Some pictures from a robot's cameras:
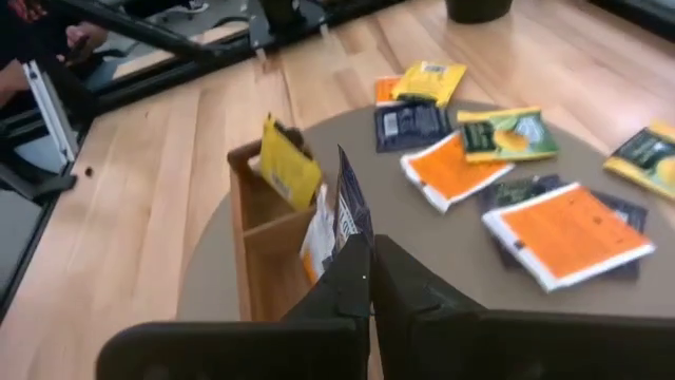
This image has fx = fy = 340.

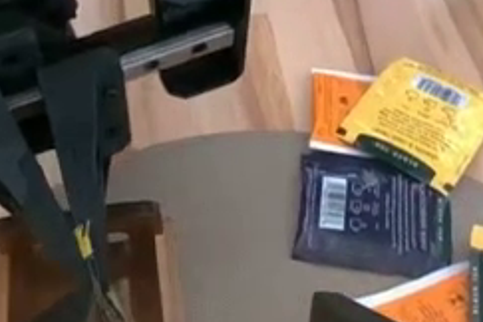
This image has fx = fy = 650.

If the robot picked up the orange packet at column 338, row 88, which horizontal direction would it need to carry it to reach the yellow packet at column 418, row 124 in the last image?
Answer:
right
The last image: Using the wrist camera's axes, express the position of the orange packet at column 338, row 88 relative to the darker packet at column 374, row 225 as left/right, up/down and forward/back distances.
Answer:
left 0.3 cm, up 7.7 cm, forward 5.0 cm
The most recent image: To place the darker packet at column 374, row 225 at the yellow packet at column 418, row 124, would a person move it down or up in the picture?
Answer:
up
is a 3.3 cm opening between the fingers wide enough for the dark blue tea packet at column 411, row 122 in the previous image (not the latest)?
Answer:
no
